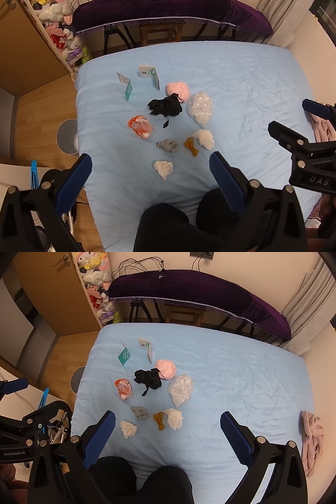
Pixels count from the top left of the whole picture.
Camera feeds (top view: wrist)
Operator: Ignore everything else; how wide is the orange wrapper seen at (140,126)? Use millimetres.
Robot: 88 mm.
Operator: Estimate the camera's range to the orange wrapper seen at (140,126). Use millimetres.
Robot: 519 mm.
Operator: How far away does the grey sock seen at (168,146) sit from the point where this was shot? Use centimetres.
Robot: 50.4 cm.
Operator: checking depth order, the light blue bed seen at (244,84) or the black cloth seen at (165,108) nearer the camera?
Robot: The black cloth.
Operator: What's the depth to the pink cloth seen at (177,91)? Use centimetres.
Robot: 53.4 cm.
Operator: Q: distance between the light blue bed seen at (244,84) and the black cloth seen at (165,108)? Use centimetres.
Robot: 45.5 cm.
